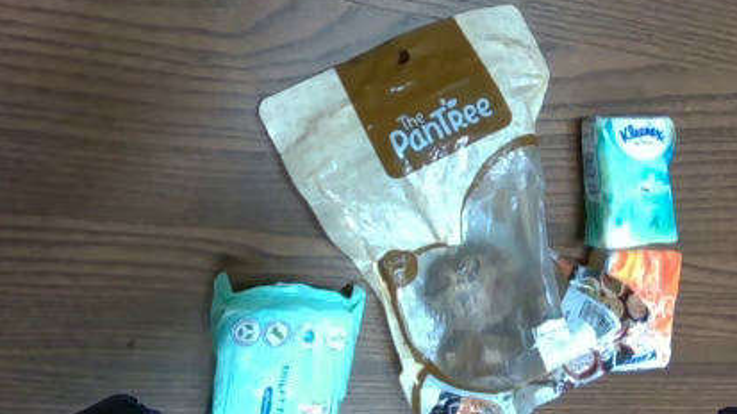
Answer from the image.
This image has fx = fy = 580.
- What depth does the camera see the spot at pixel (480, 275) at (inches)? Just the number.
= 12.0
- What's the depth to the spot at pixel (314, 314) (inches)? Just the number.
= 11.9
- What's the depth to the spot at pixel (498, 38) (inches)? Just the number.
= 11.9
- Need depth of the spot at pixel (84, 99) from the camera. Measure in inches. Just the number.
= 11.4
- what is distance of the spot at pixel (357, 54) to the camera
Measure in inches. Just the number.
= 12.2
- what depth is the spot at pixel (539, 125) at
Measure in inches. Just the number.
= 13.1
